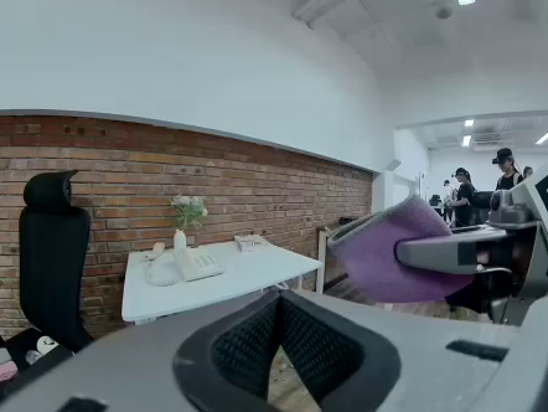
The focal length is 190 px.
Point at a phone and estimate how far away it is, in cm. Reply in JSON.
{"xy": [195, 263], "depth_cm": 69.4}
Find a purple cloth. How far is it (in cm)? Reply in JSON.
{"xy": [363, 243], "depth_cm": 19.3}
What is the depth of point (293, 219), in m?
1.592
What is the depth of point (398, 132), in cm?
256.9
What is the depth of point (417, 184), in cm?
438.6
